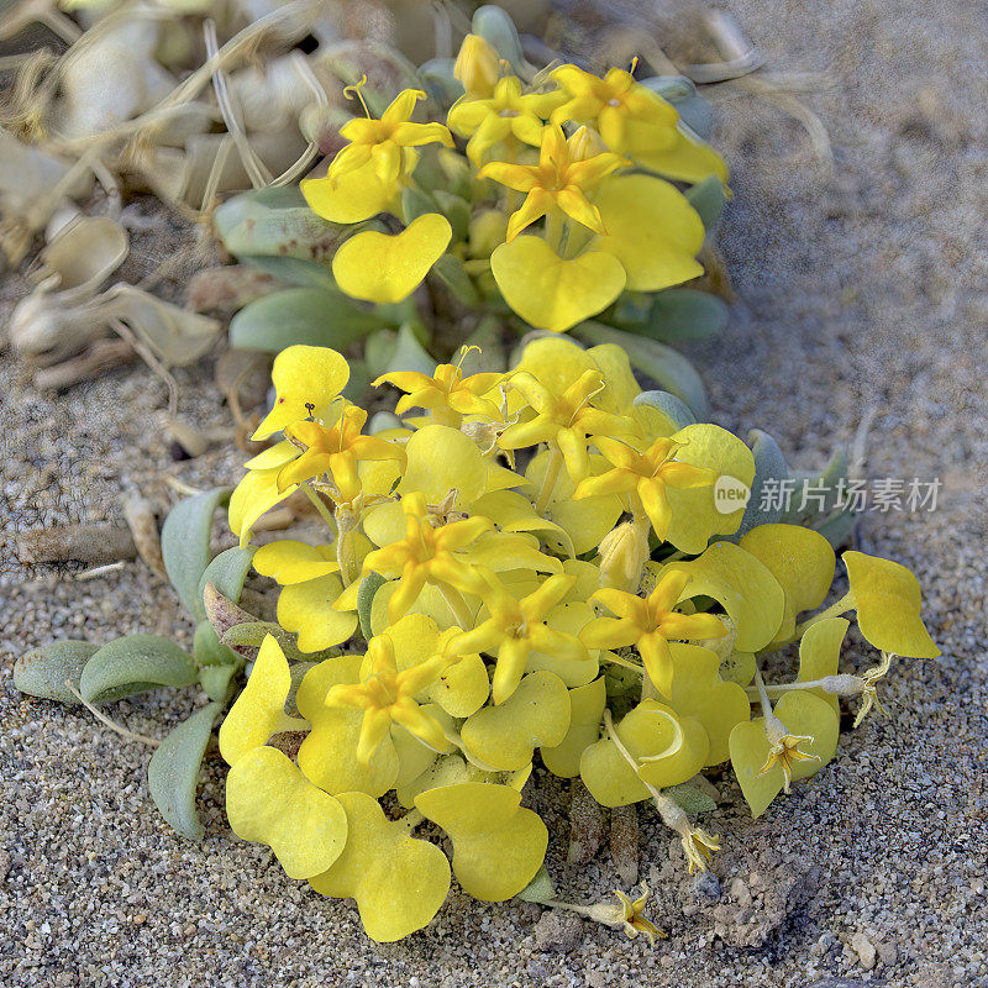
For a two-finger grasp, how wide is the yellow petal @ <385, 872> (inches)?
0.6 in
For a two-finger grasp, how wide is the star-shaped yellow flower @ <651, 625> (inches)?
0.5 in
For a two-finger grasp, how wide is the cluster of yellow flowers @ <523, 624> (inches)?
2.4 in
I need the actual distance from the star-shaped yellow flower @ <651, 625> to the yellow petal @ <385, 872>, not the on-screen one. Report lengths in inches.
1.3 in
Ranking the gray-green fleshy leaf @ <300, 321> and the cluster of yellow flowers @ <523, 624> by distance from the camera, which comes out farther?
The gray-green fleshy leaf
